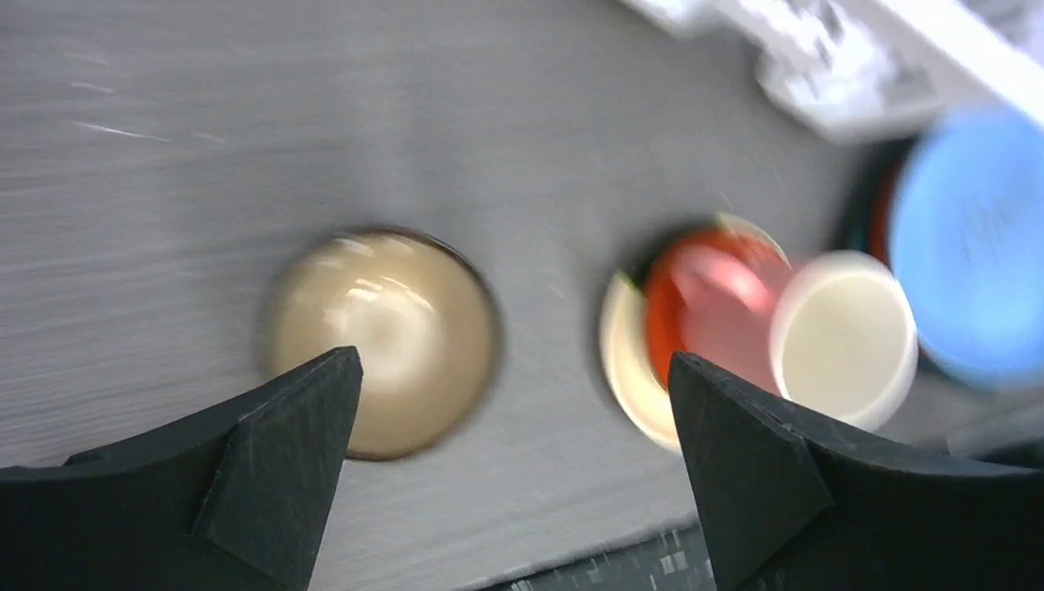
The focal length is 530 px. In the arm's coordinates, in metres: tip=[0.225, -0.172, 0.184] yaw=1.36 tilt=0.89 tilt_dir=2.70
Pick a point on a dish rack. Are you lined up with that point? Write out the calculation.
Dish rack: pixel (872, 64)
Spot straight below the gripper: (443, 329)
Gap right in the picture: about 0.214 m
Gap up in the picture: about 0.140 m
Picture right, in the arm's axes = (cos(yaw), sin(yaw)) = (cos(1.36), sin(1.36)) = (0.209, 0.978)
Picture up, in the arm's axes = (-sin(yaw), cos(yaw)) = (-0.978, 0.209)
Move = gap right * picture right + gap up * picture up = 0.214 * (0.209, 0.978) + 0.140 * (-0.978, 0.209) = (-0.092, 0.239) m
Target = tip + move = (0.225, -0.172) + (-0.092, 0.239) = (0.133, 0.067) m
Length of the move = sqrt((-0.092)^2 + 0.239^2) = 0.256 m
Lined up (within 0.02 m)? 0.256 >= 0.02, so no
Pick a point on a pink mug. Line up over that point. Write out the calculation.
Pink mug: pixel (807, 329)
Spot straight below the gripper: (443, 329)
Gap right in the picture: about 0.185 m
Gap up in the picture: about 0.001 m
Picture right, in the arm's axes = (cos(yaw), sin(yaw)) = (cos(1.36), sin(1.36)) = (0.209, 0.978)
Picture up, in the arm's axes = (-sin(yaw), cos(yaw)) = (-0.978, 0.209)
Move = gap right * picture right + gap up * picture up = 0.185 * (0.209, 0.978) + 0.001 * (-0.978, 0.209) = (0.038, 0.181) m
Target = tip + move = (0.225, -0.172) + (0.038, 0.181) = (0.263, 0.009) m
Length of the move = sqrt(0.038^2 + 0.181^2) = 0.185 m
Lined up before moving (within 0.02 m)? 0.185 >= 0.02, so no
